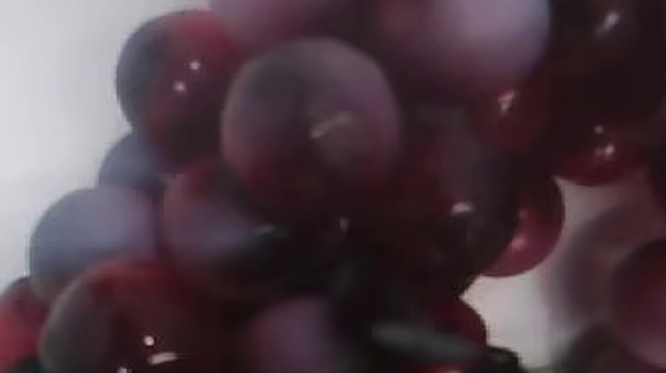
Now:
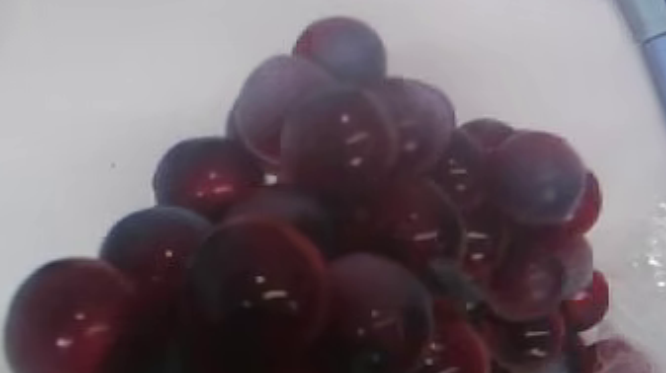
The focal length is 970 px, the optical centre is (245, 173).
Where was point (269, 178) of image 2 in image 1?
moved
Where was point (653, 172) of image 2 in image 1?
out of view
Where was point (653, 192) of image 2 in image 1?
out of view
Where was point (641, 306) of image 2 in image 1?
out of view
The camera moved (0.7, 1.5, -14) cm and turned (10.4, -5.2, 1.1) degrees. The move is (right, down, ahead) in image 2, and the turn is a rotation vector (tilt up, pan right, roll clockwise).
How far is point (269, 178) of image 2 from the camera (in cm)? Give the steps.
In image 1: it moved, so can't triangulate
Estimated depth ~ 14.4 cm
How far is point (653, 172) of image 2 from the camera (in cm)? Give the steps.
In image 1: out of view, so can't triangulate
Estimated depth ~ 27.7 cm
